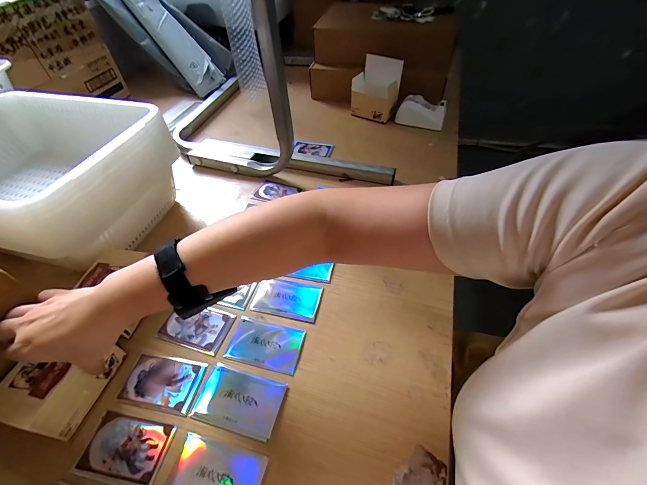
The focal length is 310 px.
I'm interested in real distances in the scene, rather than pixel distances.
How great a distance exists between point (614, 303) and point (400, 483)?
25.8 cm

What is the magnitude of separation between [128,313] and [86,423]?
0.182 meters

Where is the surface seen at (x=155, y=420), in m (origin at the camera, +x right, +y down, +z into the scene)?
(-0.191, 0.203, 0.350)

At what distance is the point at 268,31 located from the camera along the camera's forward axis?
1.448 ft

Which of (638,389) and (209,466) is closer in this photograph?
(638,389)

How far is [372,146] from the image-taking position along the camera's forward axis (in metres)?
0.730

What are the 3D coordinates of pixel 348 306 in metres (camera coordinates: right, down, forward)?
(0.036, 0.092, 0.443)

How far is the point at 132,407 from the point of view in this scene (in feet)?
1.181

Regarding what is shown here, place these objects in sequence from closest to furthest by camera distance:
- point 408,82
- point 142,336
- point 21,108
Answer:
point 142,336 → point 21,108 → point 408,82

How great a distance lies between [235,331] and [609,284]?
0.386 m

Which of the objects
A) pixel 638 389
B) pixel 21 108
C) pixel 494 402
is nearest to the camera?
pixel 638 389

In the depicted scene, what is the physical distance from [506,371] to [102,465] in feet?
1.333

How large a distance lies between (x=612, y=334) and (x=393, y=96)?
70.6cm

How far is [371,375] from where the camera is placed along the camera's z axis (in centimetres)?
37.7

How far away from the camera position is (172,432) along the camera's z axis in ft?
1.124

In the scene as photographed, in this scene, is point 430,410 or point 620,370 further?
point 430,410

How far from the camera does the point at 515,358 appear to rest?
0.784ft

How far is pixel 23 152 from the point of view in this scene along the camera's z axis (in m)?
0.588

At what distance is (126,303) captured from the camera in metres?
0.280

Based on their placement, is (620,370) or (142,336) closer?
(620,370)

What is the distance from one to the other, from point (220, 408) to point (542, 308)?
13.30 inches

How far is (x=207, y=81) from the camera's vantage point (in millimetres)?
905

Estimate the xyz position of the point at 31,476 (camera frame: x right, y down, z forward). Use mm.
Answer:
(-305, 245, 322)
